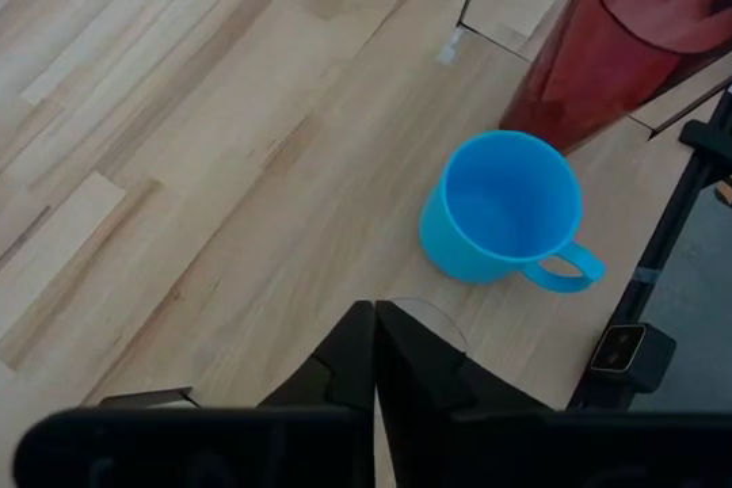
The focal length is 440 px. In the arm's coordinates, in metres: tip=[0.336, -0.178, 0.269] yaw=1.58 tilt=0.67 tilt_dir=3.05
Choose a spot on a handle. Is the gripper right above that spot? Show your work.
Handle: at (561, 283)
Spot straight below the gripper: (321, 372)
Error right in the picture ~ 0.163 m
Error up in the picture ~ 0.056 m
Picture right, in the arm's axes = (cos(yaw), sin(yaw)) = (cos(1.58), sin(1.58)) = (-0.009, 1.000)
Picture up, in the arm's axes = (-sin(yaw), cos(yaw)) = (-1.000, -0.009)
Move = error right * picture right + error up * picture up = 0.163 * (-0.009, 1.000) + 0.056 * (-1.000, -0.009) = (-0.057, 0.162) m
New position = tip + move = (0.336, -0.178) + (-0.057, 0.162) = (0.279, -0.016) m
Length of the move = sqrt((-0.057)**2 + 0.162**2) = 0.172 m
Lined up (within 0.02 m)? 0.172 >= 0.02, so no
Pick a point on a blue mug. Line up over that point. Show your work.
Blue mug: at (503, 210)
Spot straight below the gripper: (321, 372)
Error right in the picture ~ 0.137 m
Error up in the picture ~ 0.119 m
Picture right, in the arm's axes = (cos(yaw), sin(yaw)) = (cos(1.58), sin(1.58)) = (-0.009, 1.000)
Picture up, in the arm's axes = (-sin(yaw), cos(yaw)) = (-1.000, -0.009)
Move = error right * picture right + error up * picture up = 0.137 * (-0.009, 1.000) + 0.119 * (-1.000, -0.009) = (-0.120, 0.136) m
New position = tip + move = (0.336, -0.178) + (-0.120, 0.136) = (0.216, -0.042) m
Length of the move = sqrt((-0.120)**2 + 0.136**2) = 0.181 m
Lined up before moving (within 0.02 m)? 0.181 >= 0.02, so no
